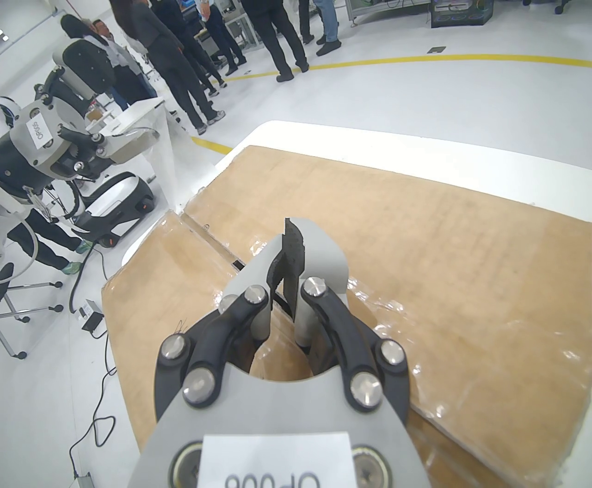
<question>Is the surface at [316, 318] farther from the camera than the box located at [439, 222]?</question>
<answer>nope</answer>
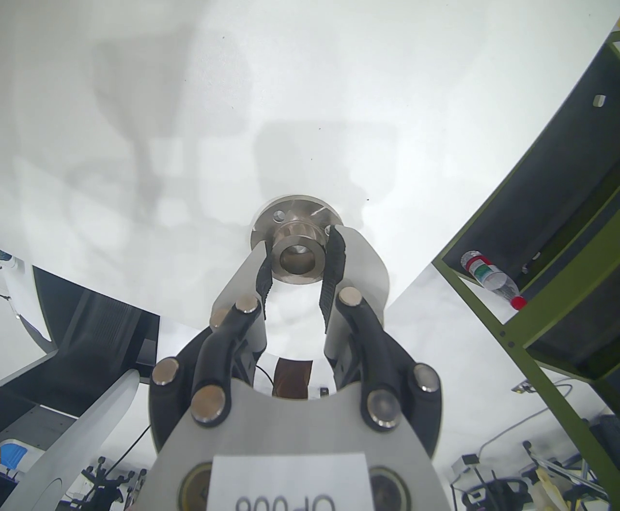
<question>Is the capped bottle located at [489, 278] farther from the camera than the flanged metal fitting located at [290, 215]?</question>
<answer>yep</answer>
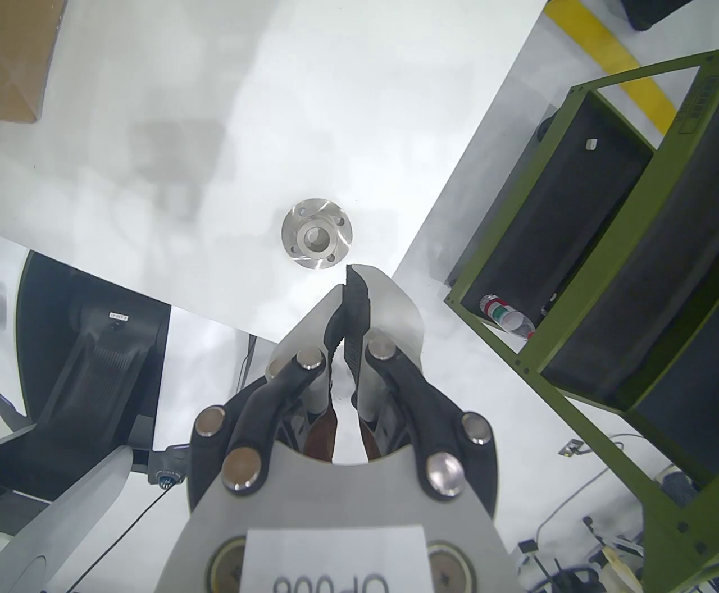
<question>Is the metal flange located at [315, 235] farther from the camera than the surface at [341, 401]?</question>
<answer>nope</answer>
